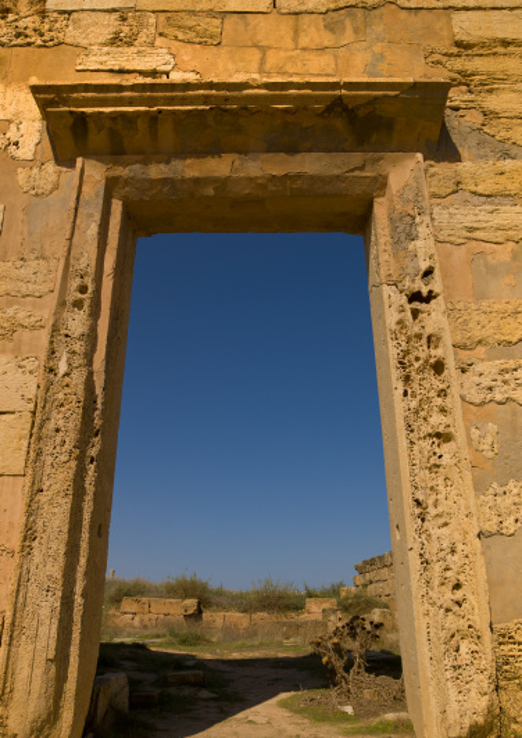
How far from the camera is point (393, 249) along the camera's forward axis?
3.69 meters

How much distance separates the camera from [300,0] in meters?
4.26

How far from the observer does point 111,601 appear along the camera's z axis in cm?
1439

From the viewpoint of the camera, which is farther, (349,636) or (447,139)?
(349,636)

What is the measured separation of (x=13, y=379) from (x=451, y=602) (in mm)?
2633

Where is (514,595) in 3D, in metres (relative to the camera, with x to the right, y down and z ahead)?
(1.28, 1.15, 2.96)

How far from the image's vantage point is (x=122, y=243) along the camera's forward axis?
387 centimetres

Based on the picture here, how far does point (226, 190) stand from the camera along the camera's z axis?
3.91 m

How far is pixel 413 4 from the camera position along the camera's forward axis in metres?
4.27

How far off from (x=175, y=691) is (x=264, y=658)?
3090 mm

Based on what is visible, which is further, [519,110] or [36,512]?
[519,110]

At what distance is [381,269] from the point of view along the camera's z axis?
3663 mm

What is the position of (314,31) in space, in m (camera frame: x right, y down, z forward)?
(0.36, -2.31, 4.18)

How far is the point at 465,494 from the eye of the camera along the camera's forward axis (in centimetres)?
309

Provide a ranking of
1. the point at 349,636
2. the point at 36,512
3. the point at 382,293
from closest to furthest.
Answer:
1. the point at 36,512
2. the point at 382,293
3. the point at 349,636

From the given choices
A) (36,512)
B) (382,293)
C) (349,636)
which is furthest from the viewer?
(349,636)

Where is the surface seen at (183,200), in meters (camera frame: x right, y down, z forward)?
(-0.51, -1.11, 3.95)

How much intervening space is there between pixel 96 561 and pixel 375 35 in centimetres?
386

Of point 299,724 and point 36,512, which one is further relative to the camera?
point 299,724

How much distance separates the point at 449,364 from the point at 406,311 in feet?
1.33

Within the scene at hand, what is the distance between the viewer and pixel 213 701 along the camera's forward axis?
5172 mm

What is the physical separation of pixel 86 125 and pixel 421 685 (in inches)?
147

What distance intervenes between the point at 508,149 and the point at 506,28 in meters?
0.97
